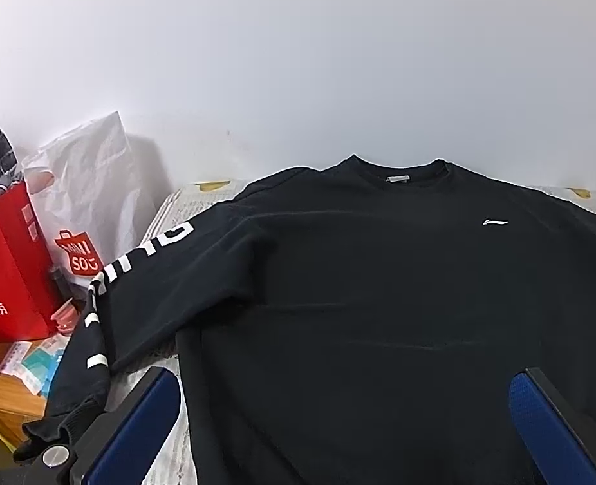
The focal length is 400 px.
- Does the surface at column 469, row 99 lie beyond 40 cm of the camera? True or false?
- true
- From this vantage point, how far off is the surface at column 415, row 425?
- roughly 29.9 cm
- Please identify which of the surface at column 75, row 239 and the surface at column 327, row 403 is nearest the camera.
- the surface at column 327, row 403
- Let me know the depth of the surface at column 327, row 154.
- roughly 70.5 cm
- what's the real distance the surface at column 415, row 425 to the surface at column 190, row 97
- roughly 61.2 cm
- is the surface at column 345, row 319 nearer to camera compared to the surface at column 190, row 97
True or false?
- true
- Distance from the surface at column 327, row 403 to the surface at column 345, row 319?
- roughly 11.0 cm
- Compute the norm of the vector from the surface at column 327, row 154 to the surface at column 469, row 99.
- roughly 28.2 cm
